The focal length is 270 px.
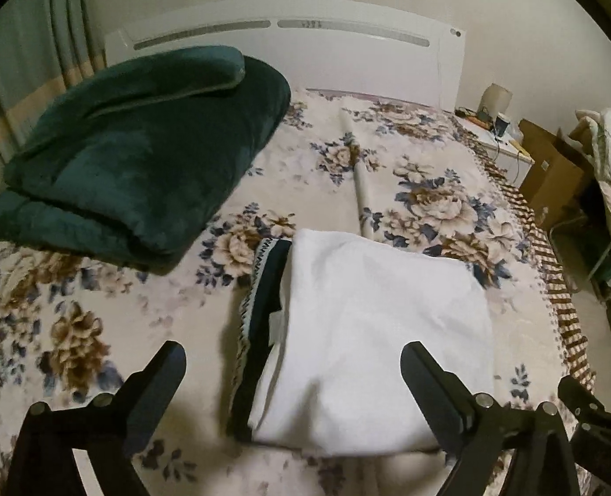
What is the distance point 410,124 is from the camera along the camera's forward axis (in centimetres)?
88.3

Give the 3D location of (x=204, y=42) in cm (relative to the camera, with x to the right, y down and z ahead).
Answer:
(-44.8, -97.1, 91.4)

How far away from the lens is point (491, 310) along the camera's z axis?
1.298 ft

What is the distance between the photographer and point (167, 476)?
213 mm

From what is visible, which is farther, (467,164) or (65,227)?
(467,164)

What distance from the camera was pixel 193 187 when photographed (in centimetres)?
41.5

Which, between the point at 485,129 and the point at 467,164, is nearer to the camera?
the point at 467,164

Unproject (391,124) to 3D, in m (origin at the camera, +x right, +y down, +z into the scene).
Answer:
(0.309, -0.447, 0.859)

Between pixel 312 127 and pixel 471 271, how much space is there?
0.640 metres

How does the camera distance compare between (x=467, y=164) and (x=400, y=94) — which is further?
(x=400, y=94)

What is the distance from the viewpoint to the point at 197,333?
0.350 metres

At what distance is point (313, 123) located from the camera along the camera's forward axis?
2.579 ft

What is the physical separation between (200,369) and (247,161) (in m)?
0.432

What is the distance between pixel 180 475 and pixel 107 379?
0.178m

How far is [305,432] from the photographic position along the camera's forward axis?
174 millimetres

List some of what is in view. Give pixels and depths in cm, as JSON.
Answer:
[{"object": "folded white garment", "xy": [378, 319], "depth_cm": 24.1}, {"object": "white headboard", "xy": [290, 55], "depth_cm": 99.1}, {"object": "thick folded dark green blanket", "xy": [136, 152], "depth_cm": 38.1}, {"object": "floral bedspread", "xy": [70, 319], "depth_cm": 32.8}]

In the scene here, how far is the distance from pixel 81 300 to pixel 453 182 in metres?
0.912

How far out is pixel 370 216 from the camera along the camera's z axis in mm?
521
